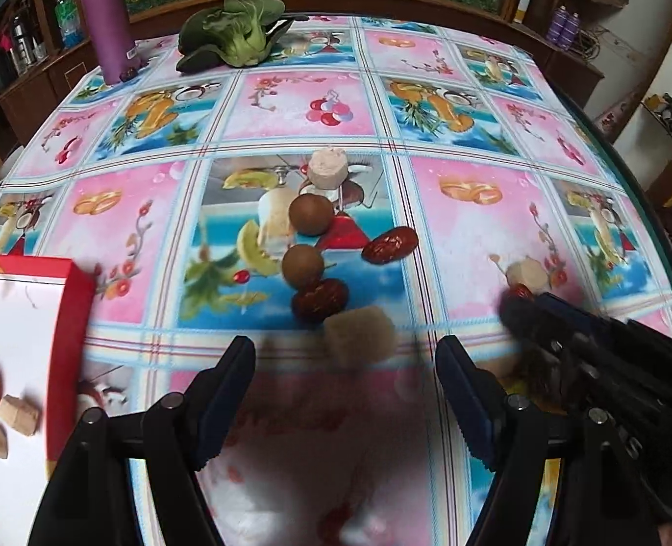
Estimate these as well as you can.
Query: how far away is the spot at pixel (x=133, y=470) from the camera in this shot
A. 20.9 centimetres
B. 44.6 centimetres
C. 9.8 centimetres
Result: C
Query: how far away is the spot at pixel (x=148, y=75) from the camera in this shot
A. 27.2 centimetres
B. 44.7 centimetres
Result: A
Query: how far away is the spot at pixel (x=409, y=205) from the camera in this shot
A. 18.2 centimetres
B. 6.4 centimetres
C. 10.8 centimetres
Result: A
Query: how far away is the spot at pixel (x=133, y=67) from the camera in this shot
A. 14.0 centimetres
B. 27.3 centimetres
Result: B
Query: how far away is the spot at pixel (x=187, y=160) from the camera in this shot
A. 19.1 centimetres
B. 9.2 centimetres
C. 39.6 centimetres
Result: A
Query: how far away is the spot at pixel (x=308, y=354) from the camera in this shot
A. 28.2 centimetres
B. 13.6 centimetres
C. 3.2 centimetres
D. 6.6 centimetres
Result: B
